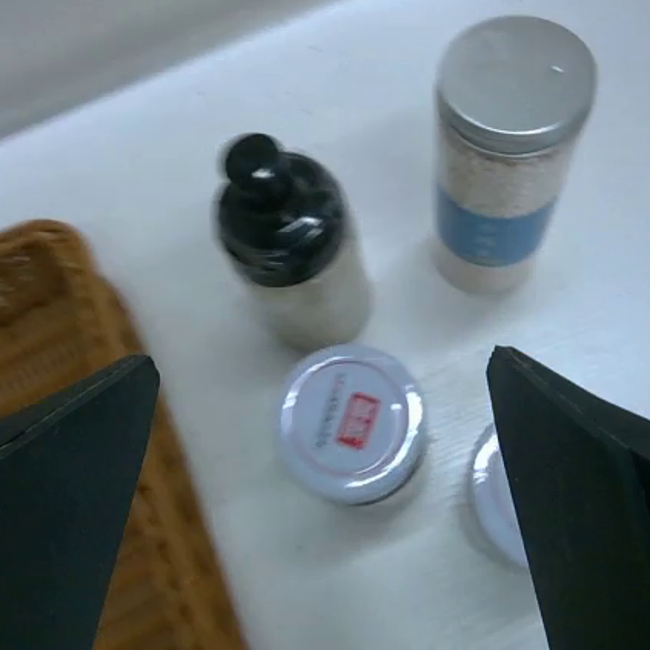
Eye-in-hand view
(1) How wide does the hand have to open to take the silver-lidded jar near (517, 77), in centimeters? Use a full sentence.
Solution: The true width of the silver-lidded jar near (517, 77) is 5.1 centimeters.
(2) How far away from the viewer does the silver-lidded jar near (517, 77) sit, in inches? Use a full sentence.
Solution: From where the picture was taken, the silver-lidded jar near (517, 77) is about 8.9 inches away.
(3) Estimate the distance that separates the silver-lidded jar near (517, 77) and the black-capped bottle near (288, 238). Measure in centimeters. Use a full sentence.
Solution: The direct distance between the silver-lidded jar near (517, 77) and the black-capped bottle near (288, 238) works out to 10.9 centimeters.
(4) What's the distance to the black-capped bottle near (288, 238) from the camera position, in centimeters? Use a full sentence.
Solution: From the lens, the black-capped bottle near (288, 238) is about 25.2 centimeters away.
